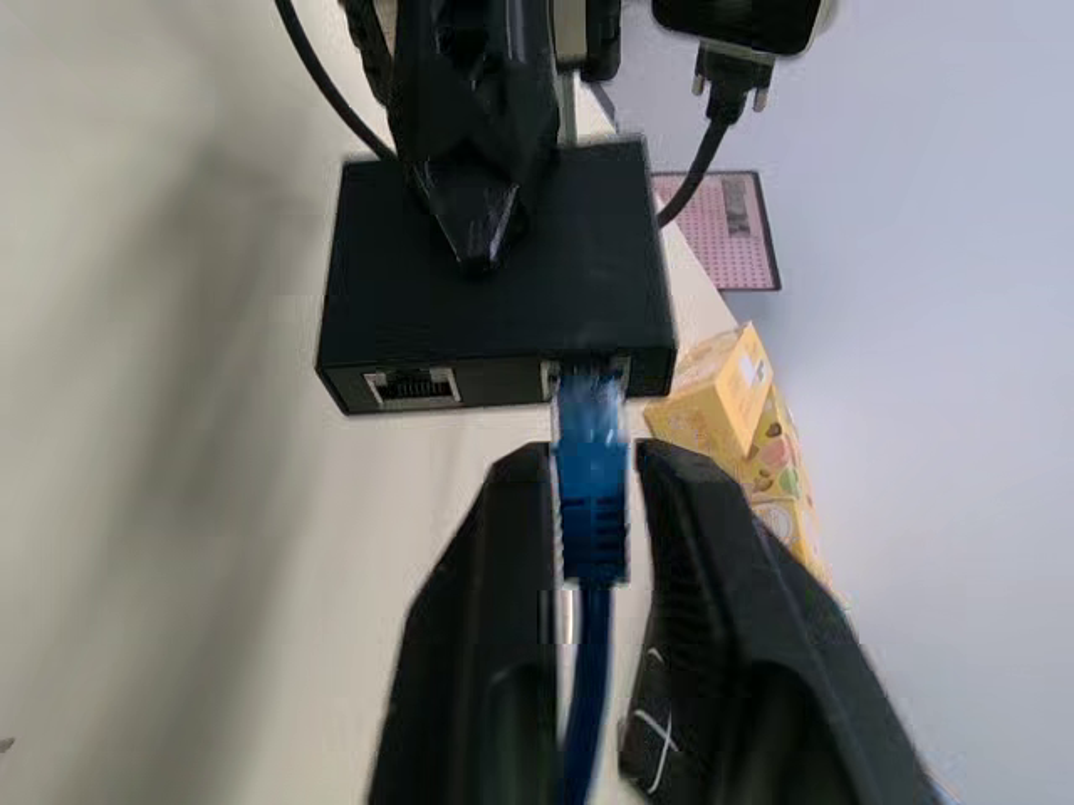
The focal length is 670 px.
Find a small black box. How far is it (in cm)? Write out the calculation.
Pixel: (420, 336)
Opposite edges: (327, 288), (664, 267)
Span in the image = √((664 - 327)² + (288 - 267)²) = 338 px
Real span ≈ 5.9 cm
Distance from the camera = focal length × real span / span in the image = 670 × 5.9 / 338 = 11.7 cm
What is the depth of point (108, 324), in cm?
18.5
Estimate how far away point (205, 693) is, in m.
0.175
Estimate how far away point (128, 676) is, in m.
0.161
